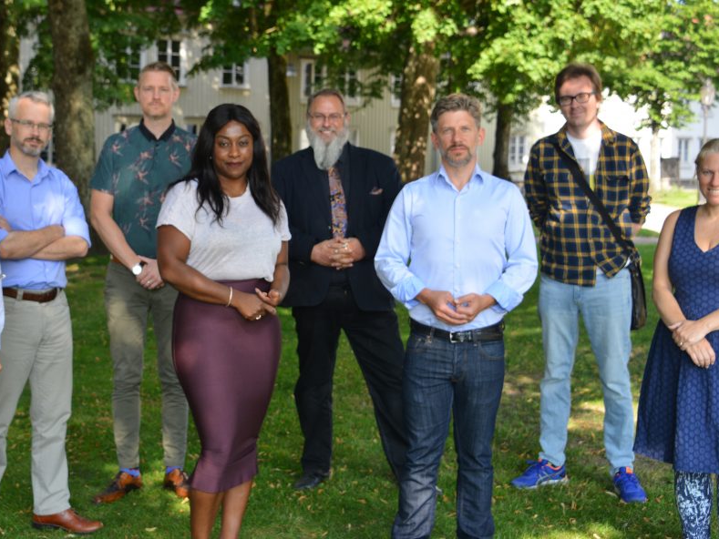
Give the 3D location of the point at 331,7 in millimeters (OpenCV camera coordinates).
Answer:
(-510, -4719, 18854)

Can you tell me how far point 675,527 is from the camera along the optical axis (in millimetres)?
5952

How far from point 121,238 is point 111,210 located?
25 centimetres

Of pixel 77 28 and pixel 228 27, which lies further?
pixel 228 27

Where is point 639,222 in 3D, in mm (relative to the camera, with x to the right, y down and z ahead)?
(1756, -295, 6655)

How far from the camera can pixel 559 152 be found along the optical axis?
6.54 metres

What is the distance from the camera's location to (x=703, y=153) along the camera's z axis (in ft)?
17.1

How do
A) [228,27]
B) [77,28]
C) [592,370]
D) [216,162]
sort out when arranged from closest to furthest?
[216,162], [592,370], [77,28], [228,27]

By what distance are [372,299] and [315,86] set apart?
32.9m

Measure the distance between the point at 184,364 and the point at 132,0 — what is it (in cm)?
1932

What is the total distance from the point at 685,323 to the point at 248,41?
16889 mm

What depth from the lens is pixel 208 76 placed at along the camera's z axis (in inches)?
1607

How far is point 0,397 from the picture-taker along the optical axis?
541 centimetres

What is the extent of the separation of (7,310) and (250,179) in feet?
4.82

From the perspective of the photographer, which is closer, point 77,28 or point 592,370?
point 592,370

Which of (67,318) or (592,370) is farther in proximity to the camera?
(592,370)

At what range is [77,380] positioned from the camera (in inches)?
390

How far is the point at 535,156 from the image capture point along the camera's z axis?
6.66m

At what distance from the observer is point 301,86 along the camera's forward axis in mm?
44124

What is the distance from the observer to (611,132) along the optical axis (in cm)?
655

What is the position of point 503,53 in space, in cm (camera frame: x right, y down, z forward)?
(260, -392, 1909)

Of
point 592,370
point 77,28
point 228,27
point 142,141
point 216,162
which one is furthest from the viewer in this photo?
point 228,27

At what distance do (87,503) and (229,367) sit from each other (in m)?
1.91
